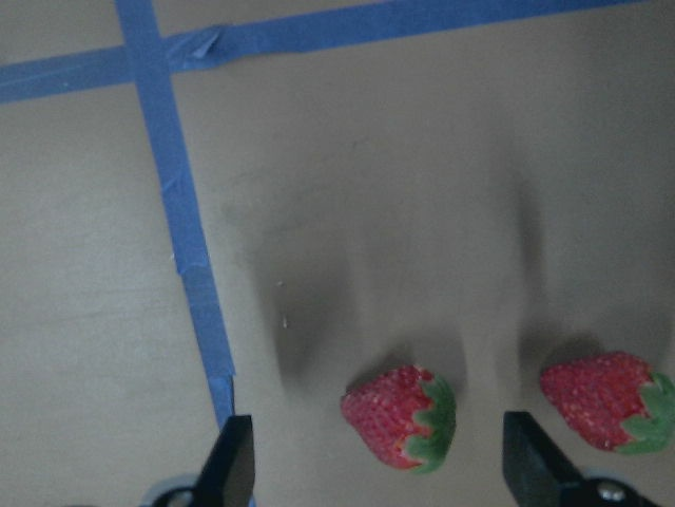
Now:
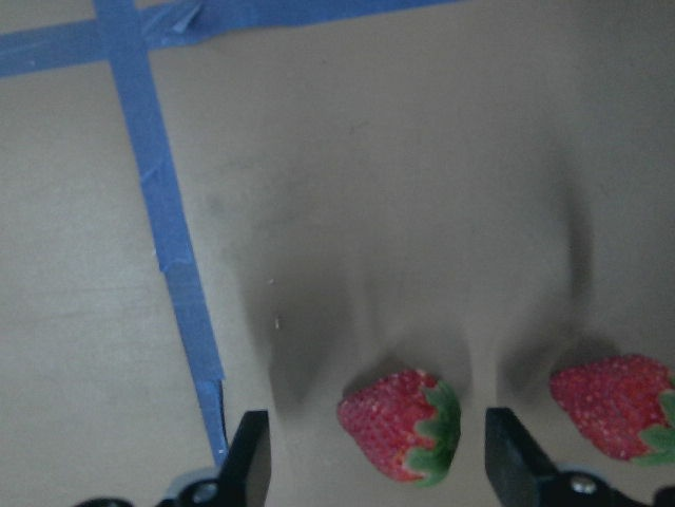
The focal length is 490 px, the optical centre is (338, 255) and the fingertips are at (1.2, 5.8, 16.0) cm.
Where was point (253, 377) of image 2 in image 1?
[262, 373]
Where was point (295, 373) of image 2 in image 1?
[302, 369]
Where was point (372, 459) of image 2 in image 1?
[373, 448]
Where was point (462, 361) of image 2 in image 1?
[457, 357]
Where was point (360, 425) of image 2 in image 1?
[362, 416]
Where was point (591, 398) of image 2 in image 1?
[577, 392]
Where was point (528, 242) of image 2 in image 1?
[517, 247]
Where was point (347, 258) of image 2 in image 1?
[350, 262]
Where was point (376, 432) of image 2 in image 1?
[377, 422]
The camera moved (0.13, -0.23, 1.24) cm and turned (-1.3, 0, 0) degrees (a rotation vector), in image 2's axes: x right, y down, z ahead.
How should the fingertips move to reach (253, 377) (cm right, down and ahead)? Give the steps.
Match in image 1: (262, 373)
Lens distortion: small
Corrected for the turn = (262, 373) rotated by (1.3, 0, 0) degrees = (262, 361)
Shift in y = 361 - 377 = -16 px
Pixels from centre = 361 - 255 = 106 px
Depth = (focal length · move down - pixels from centre · move ahead) / shift = (490 · (-0.23) - 106 · 1.24) / (-16) = (-112.7 - 131.44) / (-16) = -244.14 / (-16) = 15.3 cm
Right of the camera = (x - centre x) · depth / focal length = (253 - 338) · 15.3 / 490 = -2.7 cm
Down from the camera = (y - centre y) · depth / focal length = (377 - 255) · 15.3 / 490 = 3.8 cm
Offset = (right, down, depth) - fingertips = (-2.7, 3.8, 15.3) - (1.2, 5.8, 16.0) = (-3.9, -2.0, -0.7) cm
Between the fingers? no
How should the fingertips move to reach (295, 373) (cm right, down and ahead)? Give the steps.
Match in image 1: (302, 369)
Lens distortion: small
Corrected for the turn = (302, 369) rotated by (1.3, 0, 0) degrees = (302, 357)
Shift in y = 357 - 373 = -16 px
Pixels from centre = 357 - 255 = 102 px
Depth = (focal length · move down - pixels from centre · move ahead) / shift = (490 · (-0.23) - 102 · 1.24) / (-16) = (-112.7 - 126.48) / (-16) = -239.18 / (-16) = 14.9 cm
Right of the camera = (x - centre x) · depth / focal length = (295 - 338) · 14.9 / 490 = -1.3 cm
Down from the camera = (y - centre y) · depth / focal length = (373 - 255) · 14.9 / 490 = 3.6 cm
Offset = (right, down, depth) - fingertips = (-1.3, 3.6, 14.9) - (1.2, 5.8, 16.0) = (-2.5, -2.2, -1.1) cm
Between the fingers? no
